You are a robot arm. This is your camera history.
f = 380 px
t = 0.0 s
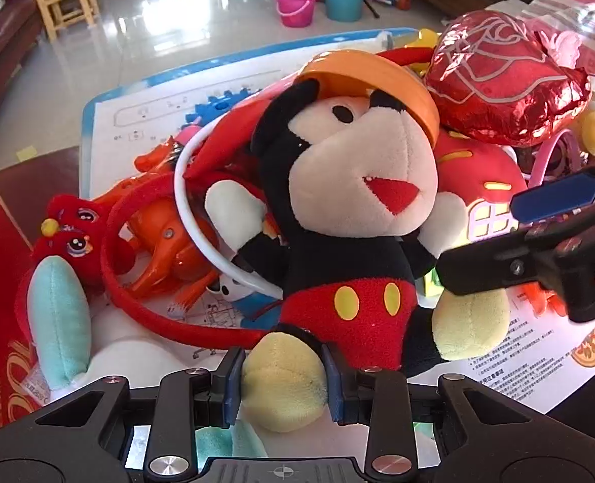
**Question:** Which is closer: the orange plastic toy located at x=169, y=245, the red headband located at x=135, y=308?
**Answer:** the red headband

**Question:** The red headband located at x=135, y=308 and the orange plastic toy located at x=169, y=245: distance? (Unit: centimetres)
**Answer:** 5.6 cm

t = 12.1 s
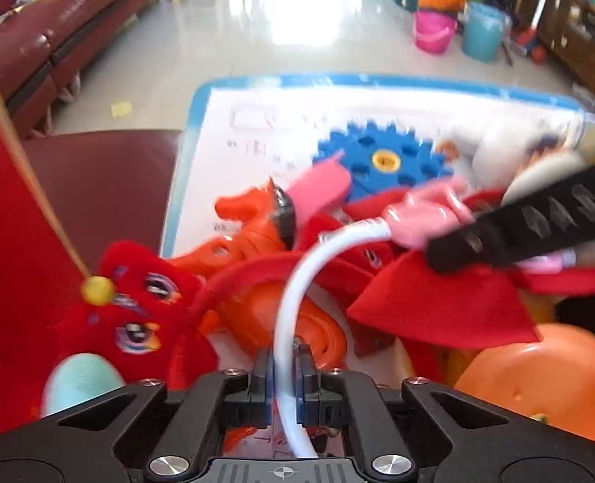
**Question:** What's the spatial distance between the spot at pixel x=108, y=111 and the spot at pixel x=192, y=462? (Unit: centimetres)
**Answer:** 143.7 cm

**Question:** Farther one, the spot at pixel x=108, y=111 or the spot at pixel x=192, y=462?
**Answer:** the spot at pixel x=108, y=111

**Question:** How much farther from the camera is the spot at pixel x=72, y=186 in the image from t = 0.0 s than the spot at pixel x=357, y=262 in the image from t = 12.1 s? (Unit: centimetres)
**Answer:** 25.2 cm

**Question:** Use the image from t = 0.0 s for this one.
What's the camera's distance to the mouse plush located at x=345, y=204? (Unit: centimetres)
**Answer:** 16.2 cm

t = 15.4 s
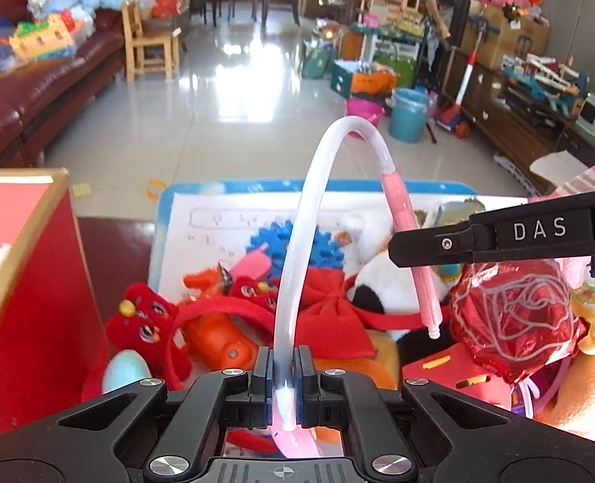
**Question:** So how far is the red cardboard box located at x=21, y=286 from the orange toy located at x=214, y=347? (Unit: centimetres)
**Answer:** 18.6 cm

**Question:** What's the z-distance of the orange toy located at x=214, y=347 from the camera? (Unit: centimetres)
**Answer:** 32.6 cm

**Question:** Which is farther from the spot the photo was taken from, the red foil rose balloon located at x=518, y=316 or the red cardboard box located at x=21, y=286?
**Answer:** the red foil rose balloon

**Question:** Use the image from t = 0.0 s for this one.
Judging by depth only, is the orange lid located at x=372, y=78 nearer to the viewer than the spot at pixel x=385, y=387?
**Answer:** no

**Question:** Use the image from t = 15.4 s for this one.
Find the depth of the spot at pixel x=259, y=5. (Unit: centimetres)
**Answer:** 457.8 cm

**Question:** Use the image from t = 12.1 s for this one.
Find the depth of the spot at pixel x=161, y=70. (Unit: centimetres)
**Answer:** 138.5 cm

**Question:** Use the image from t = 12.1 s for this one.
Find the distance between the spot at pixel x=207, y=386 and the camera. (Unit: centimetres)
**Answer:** 9.2 cm

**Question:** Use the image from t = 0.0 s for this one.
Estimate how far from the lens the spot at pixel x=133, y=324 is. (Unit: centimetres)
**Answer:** 21.1 cm

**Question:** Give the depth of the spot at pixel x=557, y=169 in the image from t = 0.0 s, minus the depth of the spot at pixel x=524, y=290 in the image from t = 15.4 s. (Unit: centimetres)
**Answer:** 4.1 cm

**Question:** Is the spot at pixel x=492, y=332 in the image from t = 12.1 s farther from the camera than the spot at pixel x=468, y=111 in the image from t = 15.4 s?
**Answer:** no

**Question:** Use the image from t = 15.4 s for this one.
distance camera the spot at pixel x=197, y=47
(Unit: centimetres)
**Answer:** 312.5 cm

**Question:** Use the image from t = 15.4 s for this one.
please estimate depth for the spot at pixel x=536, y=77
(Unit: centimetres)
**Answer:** 149.7 cm

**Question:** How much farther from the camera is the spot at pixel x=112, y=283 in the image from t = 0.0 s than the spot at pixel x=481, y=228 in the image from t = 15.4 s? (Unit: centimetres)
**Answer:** 9.0 cm

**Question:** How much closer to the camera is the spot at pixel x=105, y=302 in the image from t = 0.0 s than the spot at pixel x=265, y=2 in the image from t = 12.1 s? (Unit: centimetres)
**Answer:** 167.1 cm

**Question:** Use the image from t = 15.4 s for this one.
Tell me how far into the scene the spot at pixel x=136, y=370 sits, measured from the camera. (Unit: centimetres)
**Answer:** 23.8 cm

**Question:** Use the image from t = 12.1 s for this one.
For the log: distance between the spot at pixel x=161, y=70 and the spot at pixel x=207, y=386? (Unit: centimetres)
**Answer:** 158.6 cm

